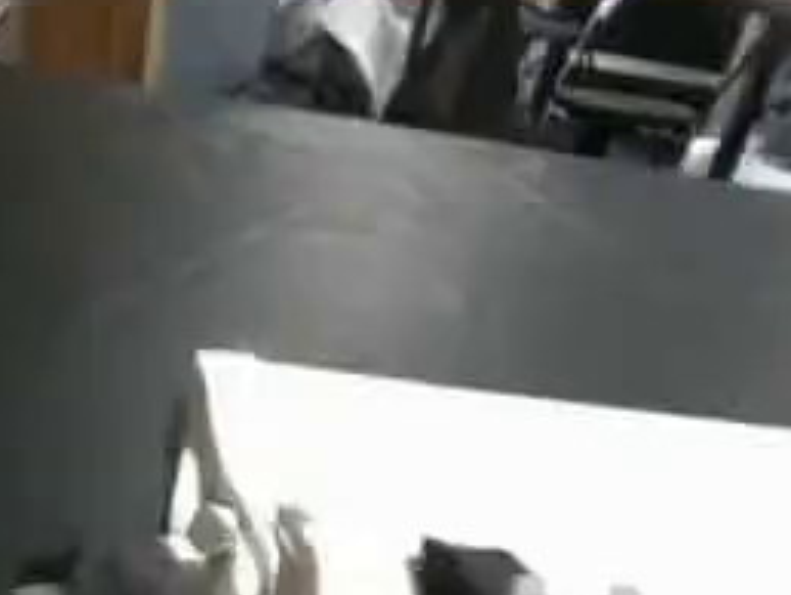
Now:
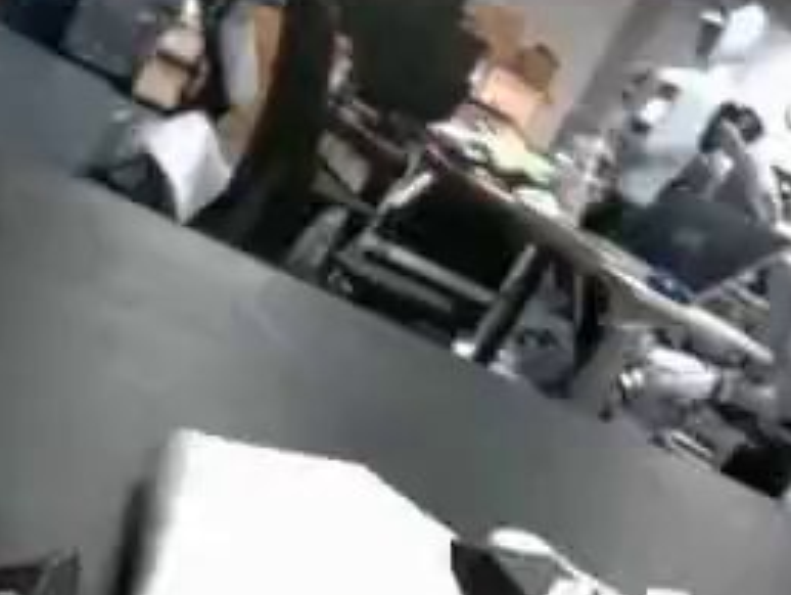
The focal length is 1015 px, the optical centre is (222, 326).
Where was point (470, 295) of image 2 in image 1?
[698, 85]
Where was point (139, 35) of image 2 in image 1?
out of view
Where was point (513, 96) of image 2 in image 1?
out of view
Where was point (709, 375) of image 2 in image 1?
out of view
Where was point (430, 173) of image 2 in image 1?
out of view
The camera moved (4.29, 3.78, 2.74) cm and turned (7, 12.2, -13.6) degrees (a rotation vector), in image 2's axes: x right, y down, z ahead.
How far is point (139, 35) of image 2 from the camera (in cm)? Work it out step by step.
Same point in image 1: out of view, so can't triangulate
Depth ≈ 584.3 cm
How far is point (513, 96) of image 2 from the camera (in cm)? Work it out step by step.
Same point in image 1: out of view, so can't triangulate
Depth ≈ 611.4 cm
